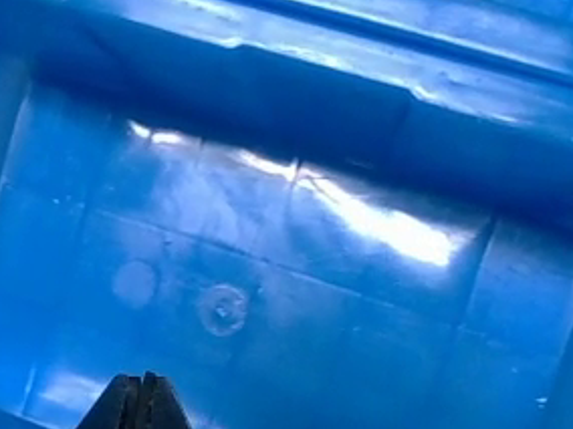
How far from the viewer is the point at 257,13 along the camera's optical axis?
6.61 inches

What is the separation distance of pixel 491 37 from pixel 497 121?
16mm

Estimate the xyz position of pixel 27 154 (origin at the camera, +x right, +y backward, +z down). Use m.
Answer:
(-0.094, -0.282, -0.022)

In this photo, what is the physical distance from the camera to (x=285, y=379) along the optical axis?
272 mm

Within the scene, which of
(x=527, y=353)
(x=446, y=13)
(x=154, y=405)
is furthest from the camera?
(x=527, y=353)

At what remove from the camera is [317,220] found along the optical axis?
274 millimetres

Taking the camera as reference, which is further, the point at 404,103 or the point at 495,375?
the point at 495,375

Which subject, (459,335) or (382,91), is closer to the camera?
(382,91)

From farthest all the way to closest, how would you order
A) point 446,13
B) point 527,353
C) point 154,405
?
1. point 527,353
2. point 446,13
3. point 154,405

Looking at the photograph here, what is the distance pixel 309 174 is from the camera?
0.274 meters

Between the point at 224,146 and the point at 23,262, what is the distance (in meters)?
0.085

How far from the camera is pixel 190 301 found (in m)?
0.275

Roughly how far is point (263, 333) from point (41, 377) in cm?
8.4

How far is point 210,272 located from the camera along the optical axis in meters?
0.275

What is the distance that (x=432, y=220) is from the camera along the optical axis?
0.271 m

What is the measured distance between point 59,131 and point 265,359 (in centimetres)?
11.0

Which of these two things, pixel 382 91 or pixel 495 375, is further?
pixel 495 375

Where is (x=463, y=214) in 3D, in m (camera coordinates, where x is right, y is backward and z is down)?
(0.057, -0.270, 0.001)

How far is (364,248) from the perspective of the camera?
0.272 m

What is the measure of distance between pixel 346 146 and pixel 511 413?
0.104 meters

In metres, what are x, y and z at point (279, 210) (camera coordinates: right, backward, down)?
(-0.003, -0.275, -0.001)

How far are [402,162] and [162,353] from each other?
105 mm

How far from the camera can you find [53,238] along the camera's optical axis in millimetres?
280
